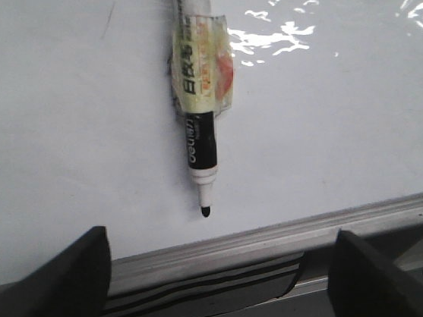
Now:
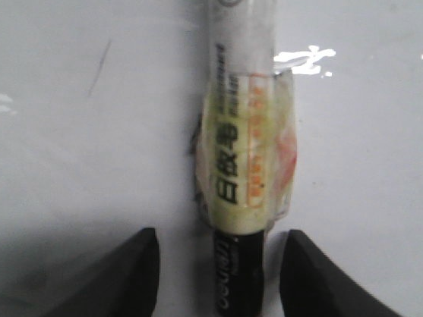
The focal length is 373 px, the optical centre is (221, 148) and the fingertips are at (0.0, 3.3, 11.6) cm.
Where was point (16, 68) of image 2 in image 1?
[56, 22]
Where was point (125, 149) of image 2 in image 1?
[126, 72]
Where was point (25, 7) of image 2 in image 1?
out of view
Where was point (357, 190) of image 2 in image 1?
[275, 94]
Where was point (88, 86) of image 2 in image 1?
[101, 32]
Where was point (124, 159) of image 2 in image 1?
[126, 79]
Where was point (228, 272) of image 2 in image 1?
[194, 138]
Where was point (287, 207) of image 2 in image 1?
[229, 104]
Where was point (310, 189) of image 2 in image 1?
[245, 96]
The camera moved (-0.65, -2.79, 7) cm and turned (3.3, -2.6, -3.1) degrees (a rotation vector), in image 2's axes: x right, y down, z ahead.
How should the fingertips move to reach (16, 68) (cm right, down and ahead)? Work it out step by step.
Same point in image 1: (56, 22)
Lens distortion: small
With the camera's turn undone = (56, 22) rotated by (-3.3, 2.6, 3.1) degrees = (85, 40)
Shift in x = 85 - 16 = 69 px
Pixels from centre = 85 - 221 = -136 px
Depth = (focal length * move right - pixels from centre * move ahead) / shift = (373 * (-0.65) - (-136) * 7) / 69 = (-242.45 - (-952)) / 69 = 709.55 / 69 = 10.3 cm
Right of the camera = (x - centre x) * depth / focal length = (16 - 221) * 10.3 / 373 = -5.7 cm
Down from the camera = (y - centre y) * depth / focal length = (68 - 148) * 10.3 / 373 = -2.2 cm
Offset = (right, down, depth) - fingertips = (-5.7, -2.2, 10.3) - (0.0, 3.3, 11.6) = (-5.7, -5.5, -1.3) cm
Between the fingers? no
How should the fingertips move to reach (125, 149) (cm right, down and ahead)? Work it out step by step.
Same point in image 1: (126, 72)
Lens distortion: small
With the camera's turn undone = (126, 72) rotated by (-3.3, 2.6, 3.1) degrees = (148, 90)
Shift in y = 90 - 149 = -59 px
Pixels from centre = 90 - 148 = -58 px
Depth = (focal length * move down - pixels from centre * move ahead) / shift = (373 * (-2.79) - (-58) * 7) / (-59) = (-1040.67 - (-406)) / (-59) = -634.67 / (-59) = 10.8 cm
Right of the camera = (x - centre x) * depth / focal length = (125 - 221) * 10.8 / 373 = -2.8 cm
Down from the camera = (y - centre y) * depth / focal length = (149 - 148) * 10.8 / 373 = 0.0 cm
Offset = (right, down, depth) - fingertips = (-2.8, 0.0, 10.8) - (0.0, 3.3, 11.6) = (-2.8, -3.3, -0.8) cm
Between the fingers? no
